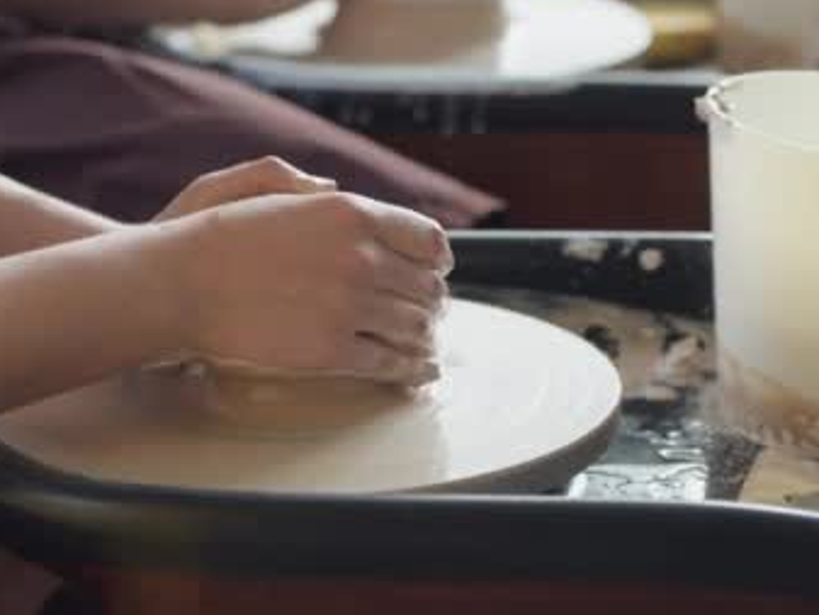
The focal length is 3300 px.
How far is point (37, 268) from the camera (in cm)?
149.5
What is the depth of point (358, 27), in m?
2.272
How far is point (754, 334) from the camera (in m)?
1.634
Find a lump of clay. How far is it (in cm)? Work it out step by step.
Position in the image: (266, 397)
Endpoints: (134, 385), (414, 397)
Apparent size = √((414 - 134)² + (397 - 385)²) = 280 px
Actual size ≈ 13.0 cm
Distance = focal length × actual size / apparent size = 3300 × 13.0 / 280 = 153.2 cm
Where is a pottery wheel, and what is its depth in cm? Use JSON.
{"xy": [353, 443], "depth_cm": 151.4}
